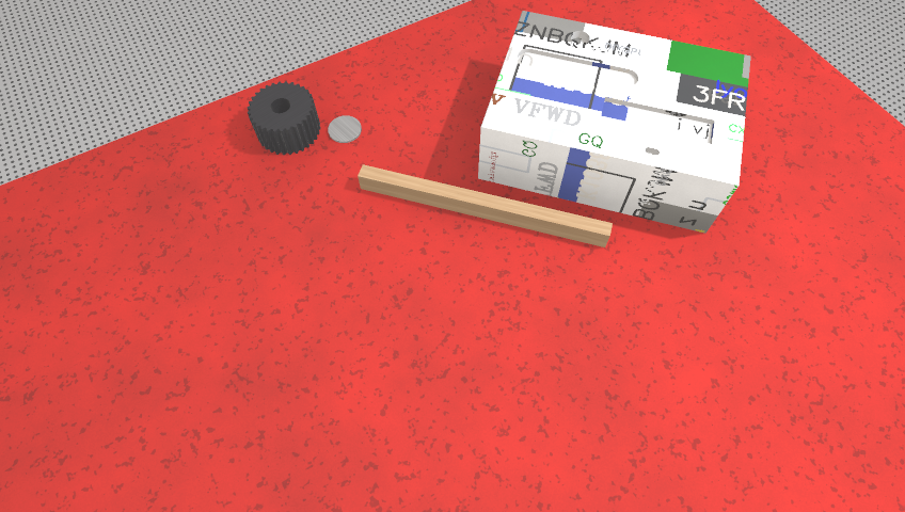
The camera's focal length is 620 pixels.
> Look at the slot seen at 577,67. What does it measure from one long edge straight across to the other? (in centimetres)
1.4
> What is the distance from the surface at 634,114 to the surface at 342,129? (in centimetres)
18.0
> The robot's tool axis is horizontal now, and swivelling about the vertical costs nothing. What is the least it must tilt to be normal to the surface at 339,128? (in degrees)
90
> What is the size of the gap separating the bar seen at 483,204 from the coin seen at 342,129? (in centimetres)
3.0
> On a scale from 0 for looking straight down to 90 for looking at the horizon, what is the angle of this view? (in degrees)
29
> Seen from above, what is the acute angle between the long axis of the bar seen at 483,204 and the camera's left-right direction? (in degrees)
16
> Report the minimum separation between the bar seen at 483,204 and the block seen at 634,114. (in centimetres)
1.7
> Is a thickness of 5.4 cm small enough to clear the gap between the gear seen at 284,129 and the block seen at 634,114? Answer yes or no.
Yes
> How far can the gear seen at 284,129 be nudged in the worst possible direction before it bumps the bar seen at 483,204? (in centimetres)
4.4
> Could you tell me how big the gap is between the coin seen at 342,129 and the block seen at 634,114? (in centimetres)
8.2
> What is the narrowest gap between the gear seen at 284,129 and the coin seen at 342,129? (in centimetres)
0.5
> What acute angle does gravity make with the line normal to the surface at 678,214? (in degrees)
90
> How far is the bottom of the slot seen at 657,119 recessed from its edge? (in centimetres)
0.3
